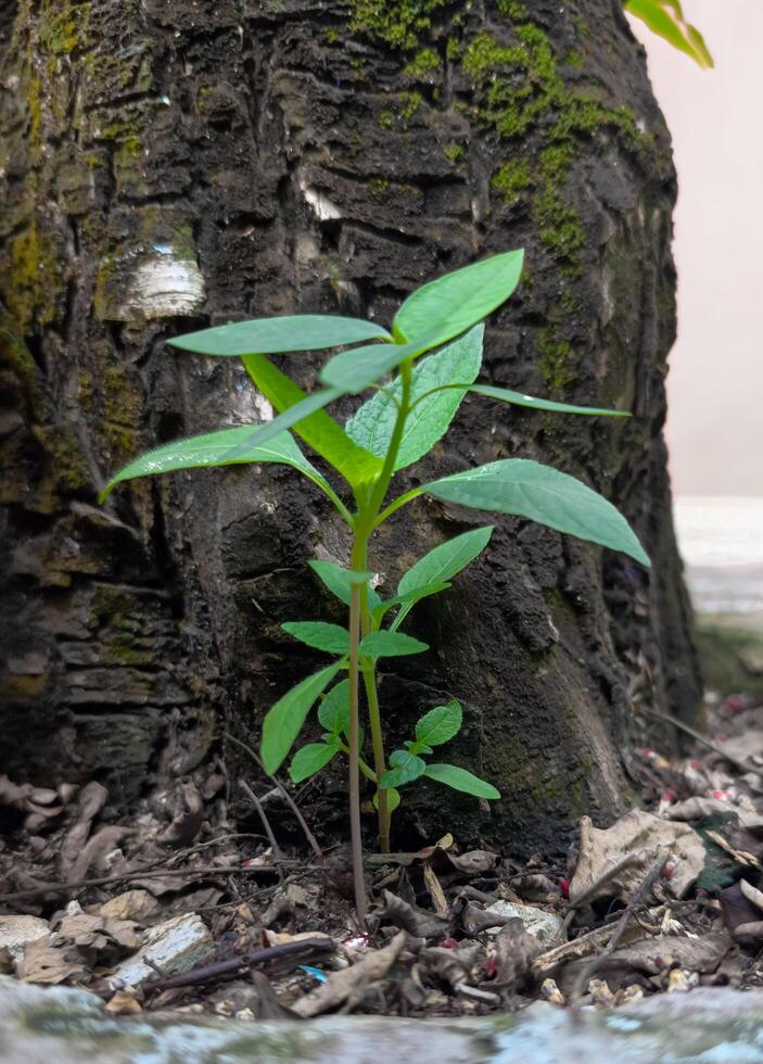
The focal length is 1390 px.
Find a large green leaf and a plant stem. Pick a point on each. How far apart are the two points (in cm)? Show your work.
Large green leaf: pixel (216, 455), depth ≈ 49.5 cm
Plant stem: pixel (369, 672), depth ≈ 51.2 cm
Gap in the image plane ≈ 9.6 cm
Depth gap = 51.2 − 49.5 = 1.7 cm
Distance = √(gap in the image plane² + depth gap²) = √(9.6² + 1.7²) = 9.7 cm
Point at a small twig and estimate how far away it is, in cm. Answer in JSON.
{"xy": [238, 963], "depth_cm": 47.5}
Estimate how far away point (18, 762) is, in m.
0.65
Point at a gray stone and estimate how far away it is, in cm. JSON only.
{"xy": [166, 950], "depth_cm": 50.5}
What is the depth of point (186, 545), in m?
0.63
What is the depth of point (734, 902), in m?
0.54
